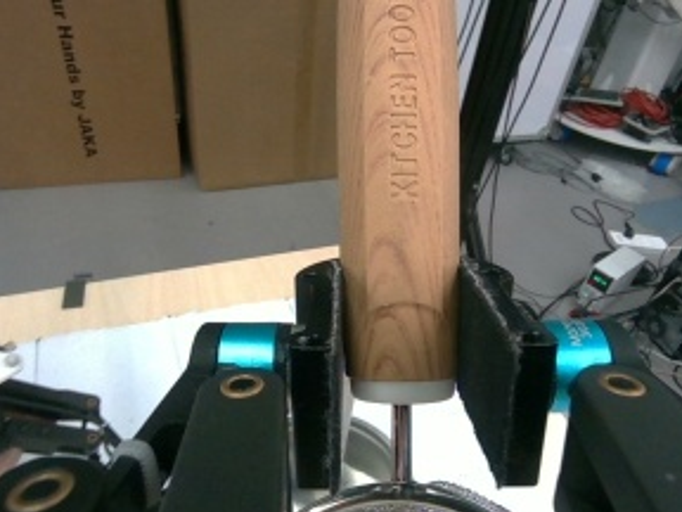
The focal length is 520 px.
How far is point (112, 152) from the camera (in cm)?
179.7
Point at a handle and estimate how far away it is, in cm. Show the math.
Location: (396, 32)
Opposite edges: (342, 202), (455, 202)
Apparent size = 455 − 342 = 113 px
Actual size ≈ 2.1 cm
Distance from the camera = focal length × actual size / apparent size = 520 × 2.1 / 113 = 9.7 cm
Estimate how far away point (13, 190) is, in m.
1.775
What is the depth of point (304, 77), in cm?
175.9
